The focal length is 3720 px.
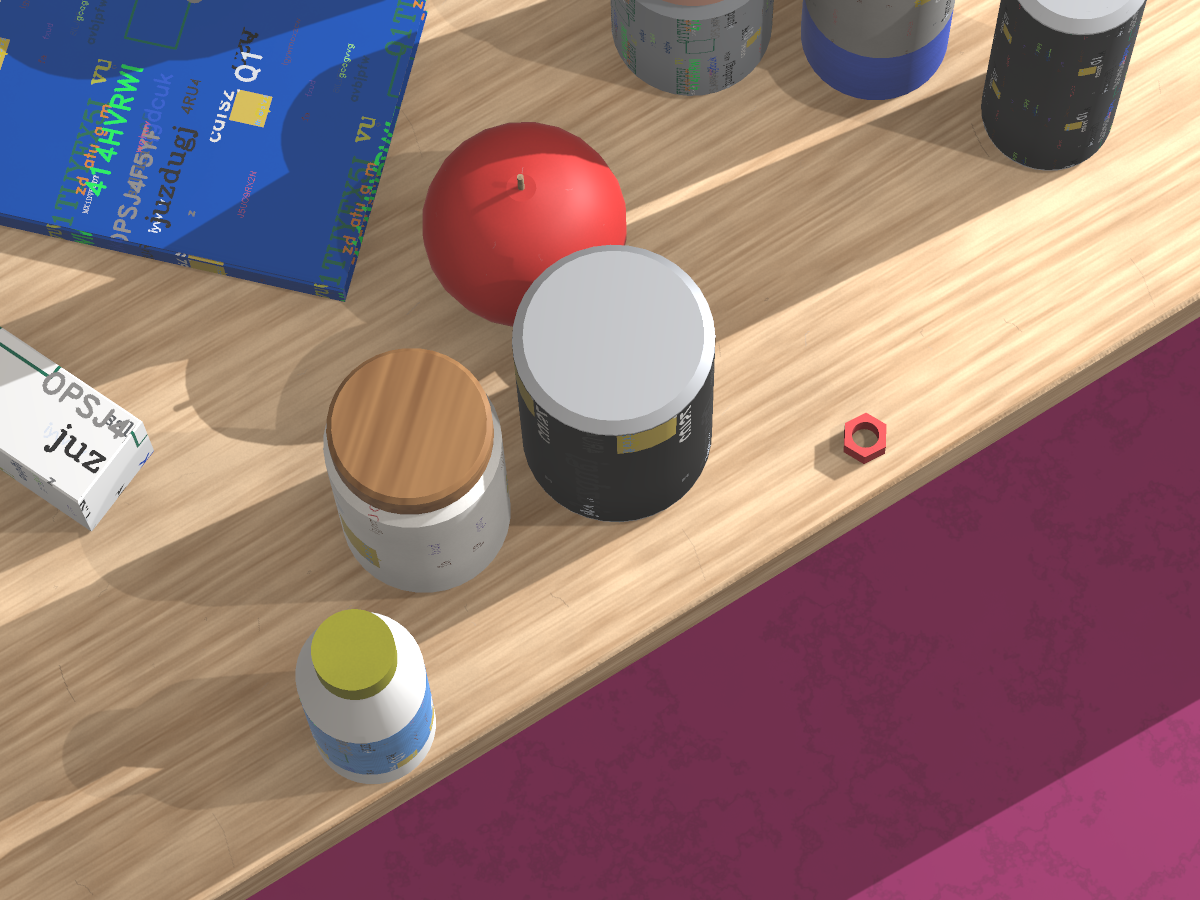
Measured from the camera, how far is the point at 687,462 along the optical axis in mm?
1407

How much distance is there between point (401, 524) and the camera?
4.432 feet

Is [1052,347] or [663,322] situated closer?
[663,322]

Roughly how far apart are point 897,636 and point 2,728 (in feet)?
3.453

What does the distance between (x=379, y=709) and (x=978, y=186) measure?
13.36 inches

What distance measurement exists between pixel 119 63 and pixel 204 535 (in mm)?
200

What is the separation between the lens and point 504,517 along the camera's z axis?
4.642ft

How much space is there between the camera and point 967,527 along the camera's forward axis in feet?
7.901

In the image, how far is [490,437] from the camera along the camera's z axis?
1.343m

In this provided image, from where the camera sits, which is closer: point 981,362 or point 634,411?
point 634,411

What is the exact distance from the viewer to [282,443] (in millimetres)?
1455

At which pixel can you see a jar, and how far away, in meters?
[417,470], 1.337 meters

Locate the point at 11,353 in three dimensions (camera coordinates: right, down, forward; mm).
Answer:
(-226, -37, 1431)

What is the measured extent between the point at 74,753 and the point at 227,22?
305 millimetres

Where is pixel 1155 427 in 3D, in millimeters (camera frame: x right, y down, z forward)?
(362, -15, 2428)

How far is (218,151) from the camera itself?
148.4 cm

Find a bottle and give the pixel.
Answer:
[366, 696]

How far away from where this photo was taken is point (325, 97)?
4.890ft

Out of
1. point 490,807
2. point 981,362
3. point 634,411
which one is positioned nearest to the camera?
point 634,411
